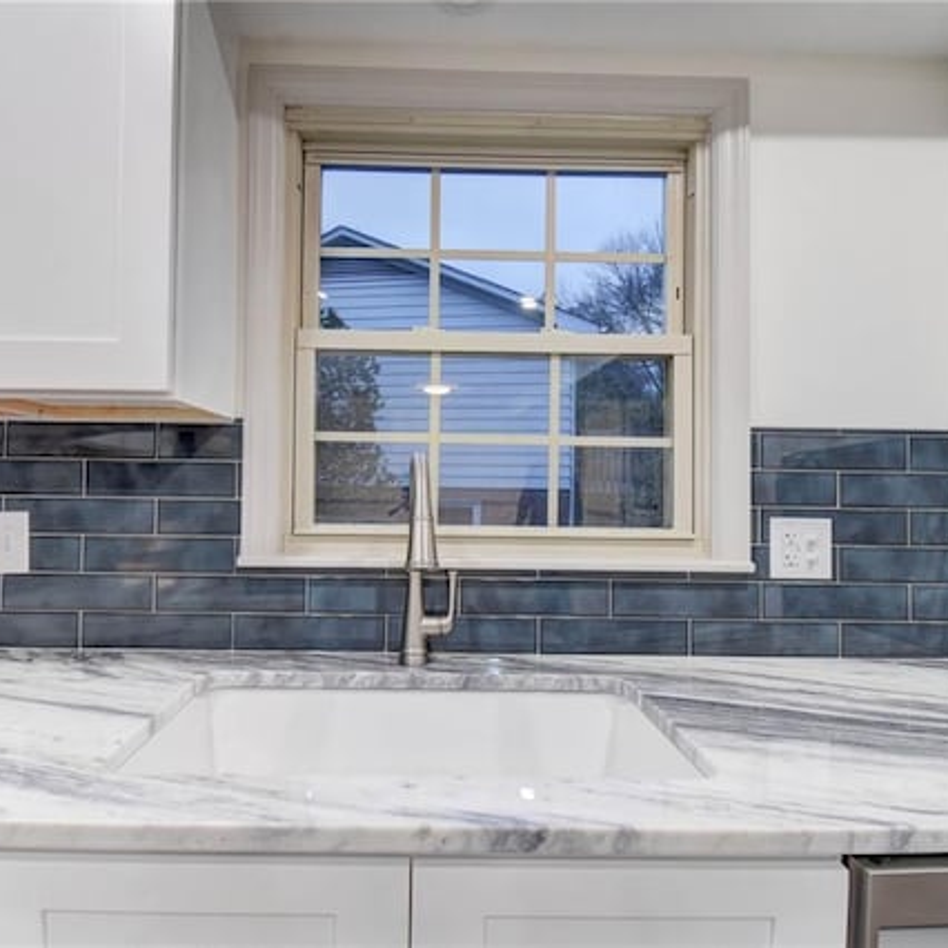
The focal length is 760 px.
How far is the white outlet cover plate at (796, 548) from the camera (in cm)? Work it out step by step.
Opposite edges: (768, 548), (832, 548)
True size: about 12.4 cm
Apparent size = 832 - 768 = 64 px
Distance from the camera = focal length * true size / apparent size = 760 * 12.4 / 64 = 147.2 cm
